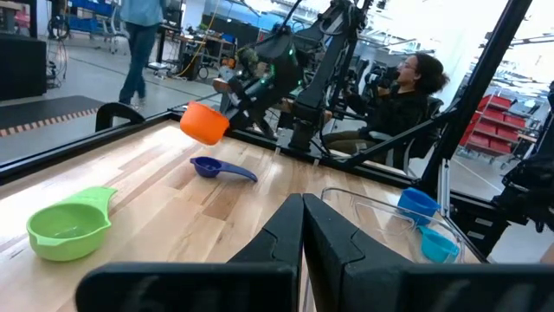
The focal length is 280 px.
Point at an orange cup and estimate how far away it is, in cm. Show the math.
Pixel: (204, 125)
Edge pixels: (184, 113), (223, 134)
Size in pixels = √((223 − 184)² + (134 − 113)²) = 44 px
Physical size ≈ 7.8 cm
Distance from the camera = focal length × physical size / size in pixels = 280 × 7.8 / 44 = 49.6 cm
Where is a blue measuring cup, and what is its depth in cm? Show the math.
Pixel: (209, 165)
Edge pixels: (195, 166), (249, 170)
Size in pixels = √((249 − 195)² + (170 − 166)²) = 54 px
Physical size ≈ 10.5 cm
Distance from the camera = focal length × physical size / size in pixels = 280 × 10.5 / 54 = 54.4 cm
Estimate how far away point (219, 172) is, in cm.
56.1
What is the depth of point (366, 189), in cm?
69.4
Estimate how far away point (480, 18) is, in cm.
421.0
